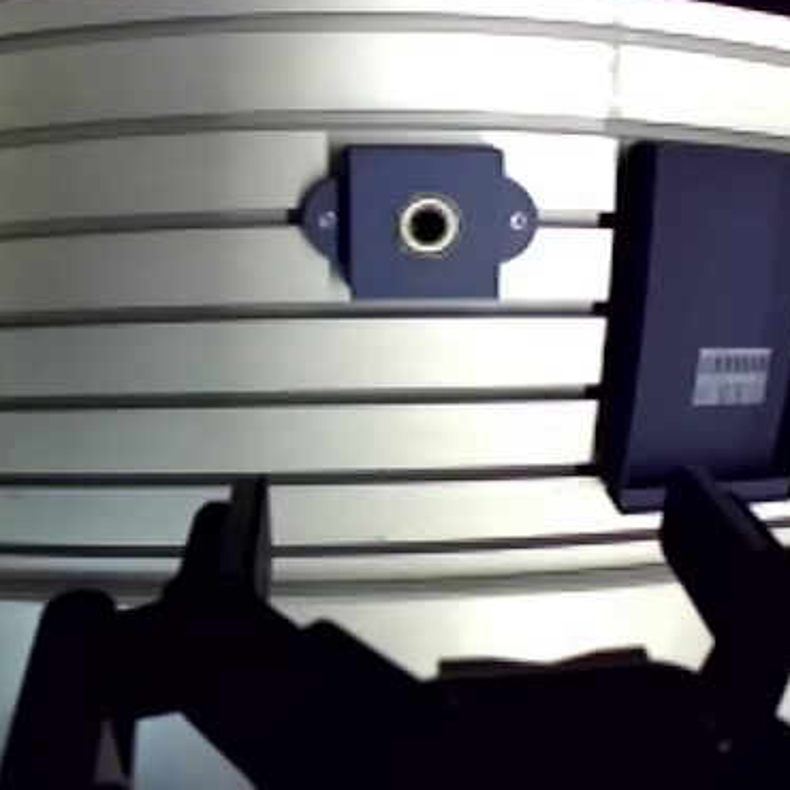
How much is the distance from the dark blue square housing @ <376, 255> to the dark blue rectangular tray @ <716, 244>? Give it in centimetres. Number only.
19.2
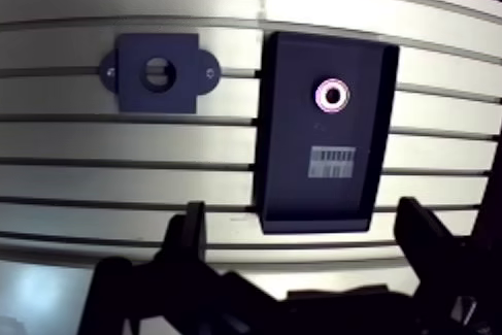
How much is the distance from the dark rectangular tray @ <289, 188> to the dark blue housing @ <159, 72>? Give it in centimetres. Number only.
18.4
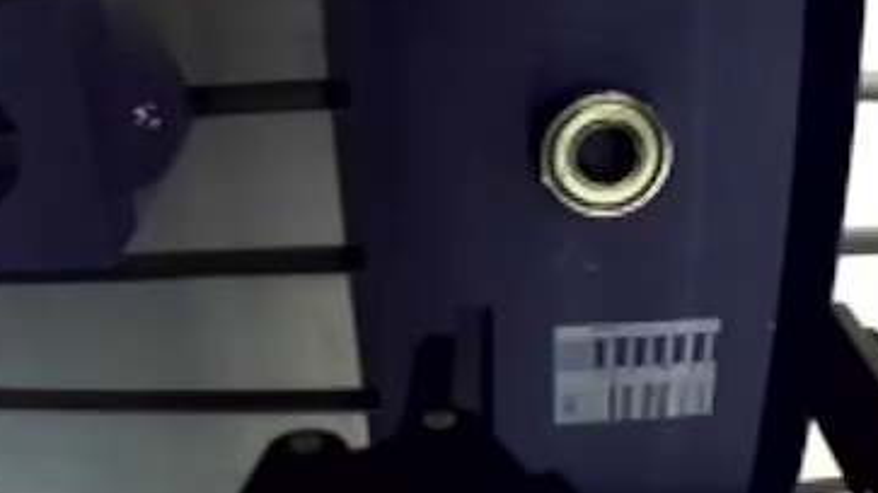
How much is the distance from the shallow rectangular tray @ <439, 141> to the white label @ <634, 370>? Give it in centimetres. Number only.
9.4
